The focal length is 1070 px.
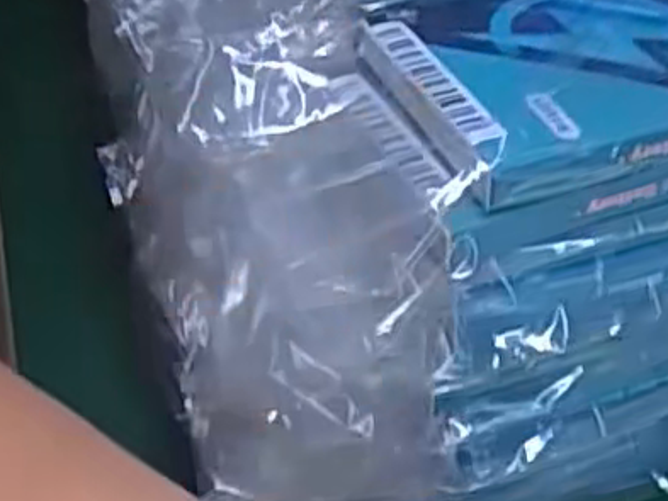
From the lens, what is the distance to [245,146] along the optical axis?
0.29 meters

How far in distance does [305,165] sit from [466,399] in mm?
81

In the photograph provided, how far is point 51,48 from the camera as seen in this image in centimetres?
91.0

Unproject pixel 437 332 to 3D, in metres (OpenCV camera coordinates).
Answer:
(0.028, 0.021, 0.286)

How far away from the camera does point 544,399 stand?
312 millimetres

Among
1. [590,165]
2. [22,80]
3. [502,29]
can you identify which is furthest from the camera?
[22,80]

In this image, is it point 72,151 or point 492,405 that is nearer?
point 492,405

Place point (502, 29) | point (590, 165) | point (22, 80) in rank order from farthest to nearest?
point (22, 80)
point (502, 29)
point (590, 165)

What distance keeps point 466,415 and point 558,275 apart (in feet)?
0.18

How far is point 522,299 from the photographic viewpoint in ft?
0.92

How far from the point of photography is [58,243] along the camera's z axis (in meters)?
1.24

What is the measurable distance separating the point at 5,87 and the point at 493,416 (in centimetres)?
82.4

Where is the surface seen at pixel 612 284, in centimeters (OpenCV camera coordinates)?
(7.5, 0.9, 28.6)

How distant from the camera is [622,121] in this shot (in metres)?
0.26

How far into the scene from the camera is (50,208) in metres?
1.18

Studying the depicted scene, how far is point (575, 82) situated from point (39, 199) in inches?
38.65

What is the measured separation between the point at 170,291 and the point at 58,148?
30.52 inches

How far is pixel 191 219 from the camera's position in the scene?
34.2cm

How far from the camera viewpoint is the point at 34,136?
3.536ft

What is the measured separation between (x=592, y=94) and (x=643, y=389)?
12.4 cm

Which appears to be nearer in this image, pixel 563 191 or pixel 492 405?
pixel 563 191

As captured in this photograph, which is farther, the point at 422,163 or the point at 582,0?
the point at 582,0

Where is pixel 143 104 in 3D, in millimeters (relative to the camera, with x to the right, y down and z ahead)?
(-68, -52, 380)
